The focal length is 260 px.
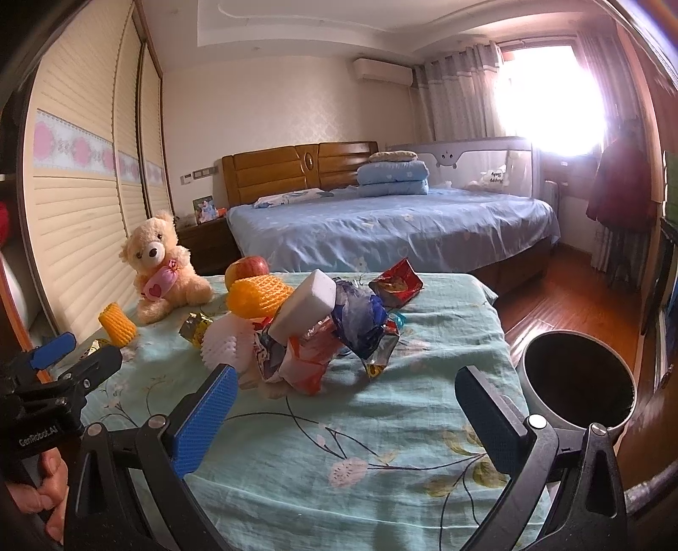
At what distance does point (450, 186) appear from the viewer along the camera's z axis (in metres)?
2.085

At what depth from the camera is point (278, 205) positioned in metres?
2.034

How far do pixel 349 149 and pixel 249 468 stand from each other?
2973 millimetres

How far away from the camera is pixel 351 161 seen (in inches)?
104.05

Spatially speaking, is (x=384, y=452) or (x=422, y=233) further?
(x=422, y=233)

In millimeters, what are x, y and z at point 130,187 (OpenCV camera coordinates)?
(-1221, -592, 1036)

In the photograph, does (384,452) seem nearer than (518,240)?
Yes

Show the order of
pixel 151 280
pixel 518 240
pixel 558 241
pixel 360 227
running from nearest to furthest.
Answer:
pixel 151 280
pixel 360 227
pixel 518 240
pixel 558 241

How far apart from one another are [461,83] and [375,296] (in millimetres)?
3124

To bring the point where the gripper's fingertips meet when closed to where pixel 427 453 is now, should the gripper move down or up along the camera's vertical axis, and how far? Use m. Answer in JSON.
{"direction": "down", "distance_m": 0.096}

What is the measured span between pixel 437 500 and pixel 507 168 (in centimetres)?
207.4

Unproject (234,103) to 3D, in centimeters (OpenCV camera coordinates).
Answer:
(-107.9, -185.6, 193.3)

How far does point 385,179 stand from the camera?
1728mm

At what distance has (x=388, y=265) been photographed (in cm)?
72.5

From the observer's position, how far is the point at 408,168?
1.664 metres

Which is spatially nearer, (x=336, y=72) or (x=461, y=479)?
(x=461, y=479)

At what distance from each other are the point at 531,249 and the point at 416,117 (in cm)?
261.3

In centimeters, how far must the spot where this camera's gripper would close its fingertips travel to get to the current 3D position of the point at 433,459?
12.7

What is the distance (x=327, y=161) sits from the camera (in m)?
2.528

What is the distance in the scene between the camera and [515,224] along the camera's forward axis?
100.7 cm

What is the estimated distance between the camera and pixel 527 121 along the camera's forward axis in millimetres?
1654

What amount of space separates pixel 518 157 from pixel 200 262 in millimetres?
2663

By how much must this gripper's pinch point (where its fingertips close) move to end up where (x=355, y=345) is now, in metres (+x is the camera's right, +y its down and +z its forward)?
(0.010, 0.016, 0.120)

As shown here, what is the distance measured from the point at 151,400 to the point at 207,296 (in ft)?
0.917

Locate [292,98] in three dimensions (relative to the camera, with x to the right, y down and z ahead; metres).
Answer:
(-0.543, -2.017, 2.169)

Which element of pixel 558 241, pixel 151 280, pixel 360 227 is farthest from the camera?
pixel 558 241

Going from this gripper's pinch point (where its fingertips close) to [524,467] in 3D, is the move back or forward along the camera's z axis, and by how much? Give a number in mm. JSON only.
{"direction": "back", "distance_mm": 86}
